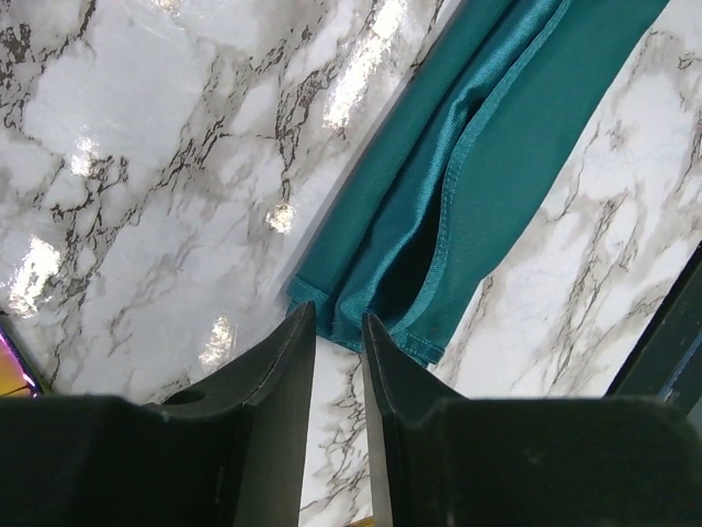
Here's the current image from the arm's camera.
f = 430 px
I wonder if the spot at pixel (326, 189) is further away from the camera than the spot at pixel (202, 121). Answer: yes
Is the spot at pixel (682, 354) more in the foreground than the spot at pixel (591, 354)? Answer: no
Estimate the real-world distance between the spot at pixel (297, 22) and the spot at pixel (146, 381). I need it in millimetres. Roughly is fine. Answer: About 147 millimetres apart.
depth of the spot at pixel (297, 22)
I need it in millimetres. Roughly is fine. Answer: 151 millimetres.
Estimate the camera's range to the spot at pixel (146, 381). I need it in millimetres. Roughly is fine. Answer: Its depth is about 170 millimetres.
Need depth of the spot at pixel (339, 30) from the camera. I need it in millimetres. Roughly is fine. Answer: The camera is 158 millimetres from the spot at pixel (339, 30).
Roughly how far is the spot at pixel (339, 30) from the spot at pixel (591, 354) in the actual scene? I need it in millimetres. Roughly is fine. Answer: Around 268 millimetres.
